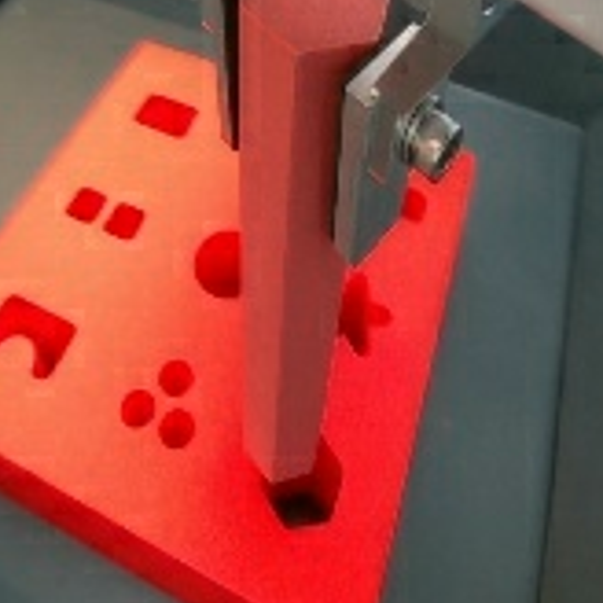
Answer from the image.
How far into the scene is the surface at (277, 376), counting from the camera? about 0.187 m
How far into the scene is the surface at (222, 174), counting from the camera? about 0.329 m
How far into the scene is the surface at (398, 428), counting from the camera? about 0.259 m
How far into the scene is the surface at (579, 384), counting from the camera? about 0.318 m
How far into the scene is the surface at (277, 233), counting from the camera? about 0.151 m
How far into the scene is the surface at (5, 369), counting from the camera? about 0.262 m
